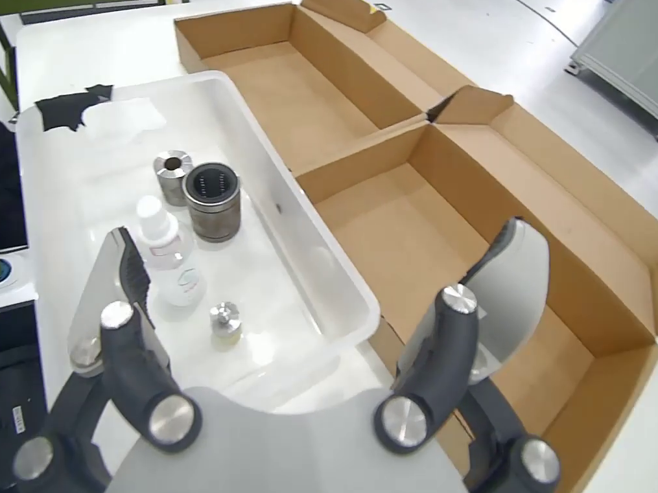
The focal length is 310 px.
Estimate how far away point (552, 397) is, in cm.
27.9
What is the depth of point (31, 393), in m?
0.48
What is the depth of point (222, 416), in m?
0.06
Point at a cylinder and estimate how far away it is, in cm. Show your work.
Location: (212, 185)
Edges: (206, 163), (225, 240)
Apparent size = √((225 - 206)² + (240 - 163)²) = 79 px
True size ≈ 8.0 cm
Depth = focal length · true size / apparent size = 310 · 8.0 / 79 = 31.4 cm
